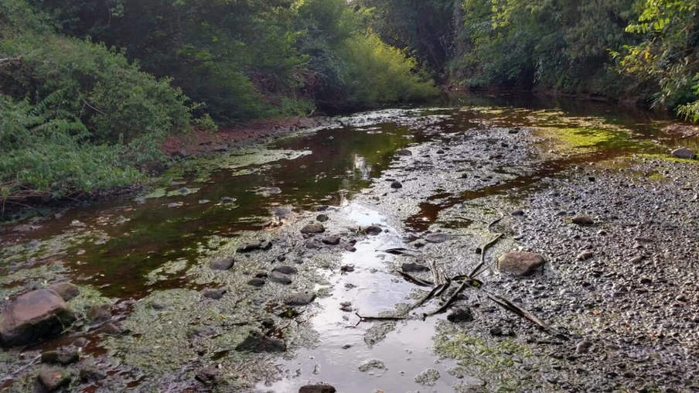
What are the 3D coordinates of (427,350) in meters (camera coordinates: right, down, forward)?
(0.44, 0.86, 3.02)

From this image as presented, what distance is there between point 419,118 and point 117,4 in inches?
335

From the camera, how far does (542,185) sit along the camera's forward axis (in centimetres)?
665

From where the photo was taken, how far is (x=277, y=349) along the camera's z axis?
10.2ft

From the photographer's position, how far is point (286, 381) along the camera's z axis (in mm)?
2811

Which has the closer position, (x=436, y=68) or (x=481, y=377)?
(x=481, y=377)

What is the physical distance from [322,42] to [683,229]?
16374 millimetres

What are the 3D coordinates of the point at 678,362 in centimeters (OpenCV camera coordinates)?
(163, 82, 268)

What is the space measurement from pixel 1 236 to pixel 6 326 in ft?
9.06

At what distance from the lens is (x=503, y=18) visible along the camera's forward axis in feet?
79.3

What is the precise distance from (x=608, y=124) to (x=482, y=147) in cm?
386

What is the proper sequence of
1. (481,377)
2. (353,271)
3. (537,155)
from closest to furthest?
(481,377), (353,271), (537,155)

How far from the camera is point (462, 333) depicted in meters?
3.16

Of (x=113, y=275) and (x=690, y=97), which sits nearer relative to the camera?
(x=113, y=275)

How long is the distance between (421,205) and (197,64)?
8228 millimetres

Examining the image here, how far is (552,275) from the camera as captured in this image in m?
3.82

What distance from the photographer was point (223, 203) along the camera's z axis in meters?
6.63

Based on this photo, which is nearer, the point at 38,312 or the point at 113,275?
the point at 38,312

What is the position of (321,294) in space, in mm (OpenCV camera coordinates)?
(-201, 695, 3834)

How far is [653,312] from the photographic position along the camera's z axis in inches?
124

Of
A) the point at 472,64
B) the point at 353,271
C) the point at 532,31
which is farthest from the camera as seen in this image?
the point at 472,64

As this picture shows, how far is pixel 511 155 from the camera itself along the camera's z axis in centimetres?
891

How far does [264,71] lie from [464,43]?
20.1 metres
